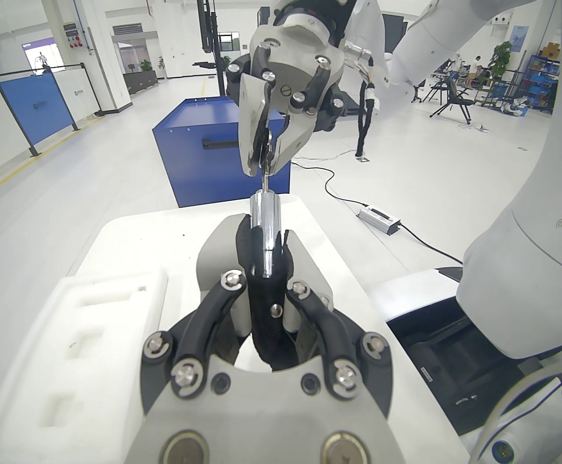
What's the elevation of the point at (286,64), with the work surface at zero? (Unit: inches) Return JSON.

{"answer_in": 13.5}

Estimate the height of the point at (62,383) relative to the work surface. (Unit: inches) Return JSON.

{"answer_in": 1.0}

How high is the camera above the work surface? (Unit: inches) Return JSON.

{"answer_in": 13.4}

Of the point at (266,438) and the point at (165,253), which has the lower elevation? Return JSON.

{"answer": "point at (165,253)"}

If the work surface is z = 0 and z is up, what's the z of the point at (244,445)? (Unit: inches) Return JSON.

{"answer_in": 10.9}

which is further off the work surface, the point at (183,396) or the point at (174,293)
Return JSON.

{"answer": "point at (183,396)"}

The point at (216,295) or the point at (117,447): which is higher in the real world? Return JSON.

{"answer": "point at (216,295)"}

